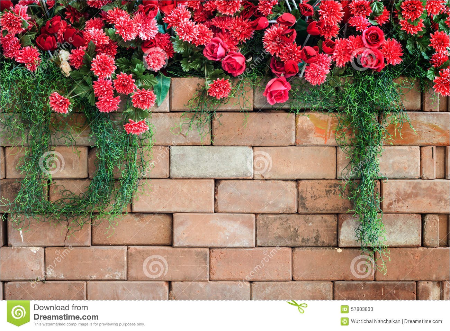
Query: How long does the red brick at (294, 162) measure from end to end, in millimeters? Return JSON.
Result: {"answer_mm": 200}
Query: What gripper opening do I need for the red rose at (277, 91), in millimeters? Return JSON.
Result: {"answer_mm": 65}
Query: What's the camera's distance to the red chrysanthemum at (392, 51), in millimeters? Return JSON.
Result: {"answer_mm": 930}
